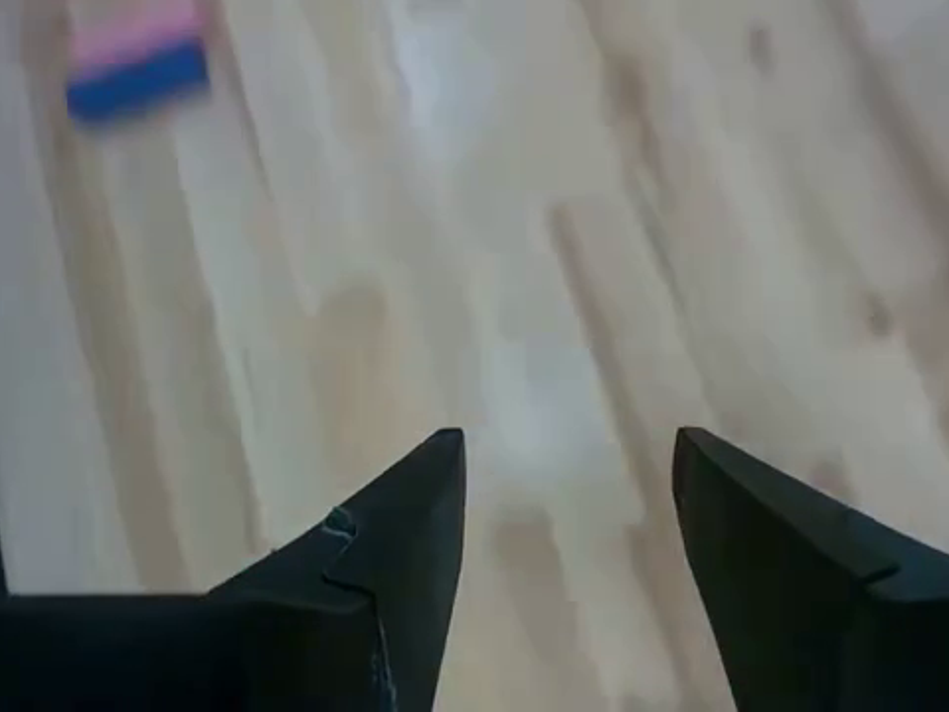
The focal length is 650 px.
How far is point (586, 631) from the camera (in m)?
0.28
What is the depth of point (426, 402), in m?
0.31
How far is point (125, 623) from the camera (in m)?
0.04
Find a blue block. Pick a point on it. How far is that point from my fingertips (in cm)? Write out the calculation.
Where the fingertips would meet: pixel (584, 461), depth ≈ 10.9 cm
Blue block: pixel (123, 91), depth ≈ 34.3 cm
Ahead = object depth - fingertip depth = 34.3 - 10.9 = 23.4 cm
Right of the fingertips ≈ -22.5 cm
Down from the fingertips ≈ -15.8 cm
Total distance = √(ahead² + right² + down²) = √(23.4² + (-22.5)² + (-15.8)²) = 36.1 cm
